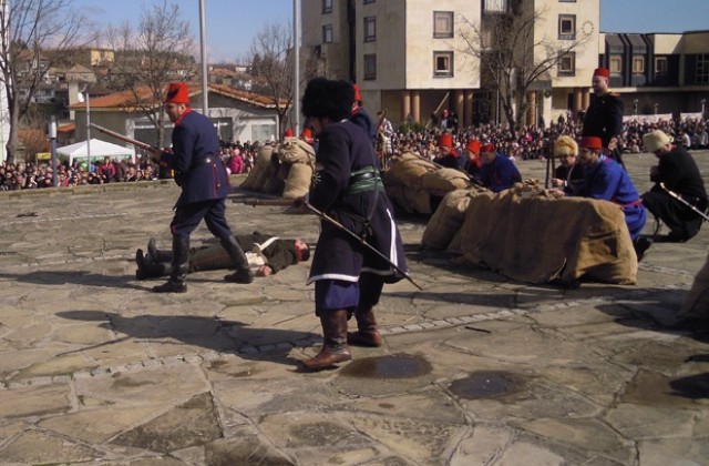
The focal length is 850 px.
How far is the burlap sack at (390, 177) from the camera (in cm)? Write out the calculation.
Endpoints: (380, 171), (403, 184)
Actual size ≈ 36.9 cm
Apparent size = √((403 - 380)² + (184 - 171)²) = 26 px
Distance from the camera = focal length × actual size / apparent size = 850 × 36.9 / 26 = 1206.3 cm
